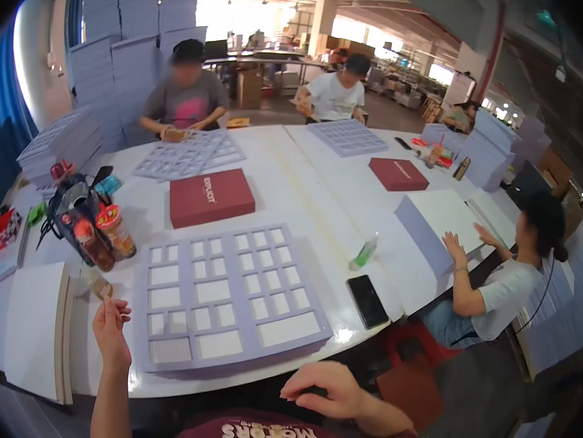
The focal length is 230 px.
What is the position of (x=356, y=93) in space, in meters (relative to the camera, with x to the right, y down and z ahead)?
(0.518, -0.998, 1.538)

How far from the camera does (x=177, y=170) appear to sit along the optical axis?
935 mm

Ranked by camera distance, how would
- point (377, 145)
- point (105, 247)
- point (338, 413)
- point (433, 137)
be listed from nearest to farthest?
1. point (338, 413)
2. point (105, 247)
3. point (377, 145)
4. point (433, 137)

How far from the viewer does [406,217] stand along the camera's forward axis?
2.925 ft

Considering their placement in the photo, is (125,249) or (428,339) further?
(428,339)

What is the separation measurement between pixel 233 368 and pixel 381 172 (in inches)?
42.76

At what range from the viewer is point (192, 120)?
3.923 ft

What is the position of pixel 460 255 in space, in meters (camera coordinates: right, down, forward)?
(0.605, 0.127, 0.630)

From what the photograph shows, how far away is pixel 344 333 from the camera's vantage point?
527 mm

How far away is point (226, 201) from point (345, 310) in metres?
0.528

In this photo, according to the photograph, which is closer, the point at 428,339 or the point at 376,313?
the point at 376,313

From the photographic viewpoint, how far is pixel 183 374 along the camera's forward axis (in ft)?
1.253

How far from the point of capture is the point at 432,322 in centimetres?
79.2

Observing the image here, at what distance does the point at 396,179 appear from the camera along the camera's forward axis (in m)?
1.070

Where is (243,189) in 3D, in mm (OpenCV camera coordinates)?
(-179, -111, 816)

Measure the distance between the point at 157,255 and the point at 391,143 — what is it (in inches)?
62.88

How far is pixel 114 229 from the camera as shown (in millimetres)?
486

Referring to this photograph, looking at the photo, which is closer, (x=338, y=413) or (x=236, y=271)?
(x=338, y=413)

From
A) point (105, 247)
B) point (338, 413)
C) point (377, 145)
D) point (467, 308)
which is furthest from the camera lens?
point (377, 145)

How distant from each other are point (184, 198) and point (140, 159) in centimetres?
52.8

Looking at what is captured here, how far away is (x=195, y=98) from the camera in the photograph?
115.7 cm

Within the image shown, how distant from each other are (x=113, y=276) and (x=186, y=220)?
322 millimetres

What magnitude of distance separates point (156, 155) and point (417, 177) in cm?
140.1
